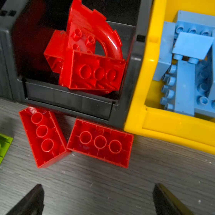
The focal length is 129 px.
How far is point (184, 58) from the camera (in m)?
0.150
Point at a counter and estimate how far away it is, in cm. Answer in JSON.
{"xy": [203, 179], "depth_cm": 14.1}
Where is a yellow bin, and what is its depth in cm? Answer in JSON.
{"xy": [182, 128], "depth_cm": 11.8}
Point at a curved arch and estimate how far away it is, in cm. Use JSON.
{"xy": [109, 40], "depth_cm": 16.1}
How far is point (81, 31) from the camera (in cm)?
14.0
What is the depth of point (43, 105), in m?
0.135
